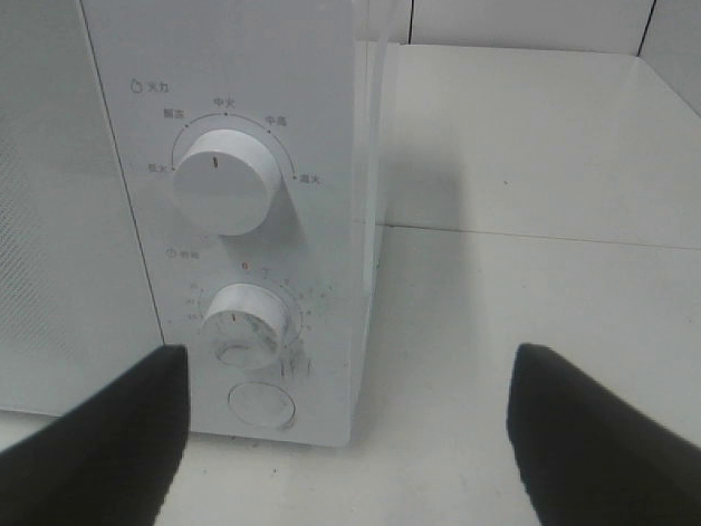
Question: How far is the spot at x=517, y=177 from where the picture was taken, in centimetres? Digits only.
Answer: 59.9

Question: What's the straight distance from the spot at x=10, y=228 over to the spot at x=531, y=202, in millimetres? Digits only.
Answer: 453

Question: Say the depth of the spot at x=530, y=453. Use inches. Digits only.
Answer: 4.4

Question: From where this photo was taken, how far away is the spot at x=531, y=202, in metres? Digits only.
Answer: 0.555

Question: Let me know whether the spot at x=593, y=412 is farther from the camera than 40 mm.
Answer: yes

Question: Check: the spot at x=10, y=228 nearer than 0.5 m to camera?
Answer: yes

